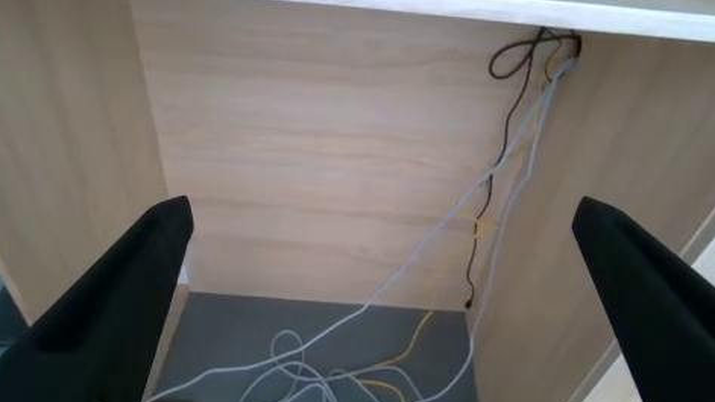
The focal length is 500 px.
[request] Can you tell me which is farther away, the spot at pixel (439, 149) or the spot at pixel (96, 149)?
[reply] the spot at pixel (439, 149)
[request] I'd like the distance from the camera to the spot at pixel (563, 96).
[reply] 87.0 centimeters
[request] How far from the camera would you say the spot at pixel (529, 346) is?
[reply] 90.9 centimeters
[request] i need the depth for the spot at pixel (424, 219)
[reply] 113.7 centimeters
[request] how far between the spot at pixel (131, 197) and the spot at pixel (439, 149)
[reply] 59.0 centimeters
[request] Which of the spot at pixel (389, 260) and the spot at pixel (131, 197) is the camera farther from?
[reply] the spot at pixel (389, 260)
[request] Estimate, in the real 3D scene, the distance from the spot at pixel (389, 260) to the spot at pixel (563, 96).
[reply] 54.1 centimeters
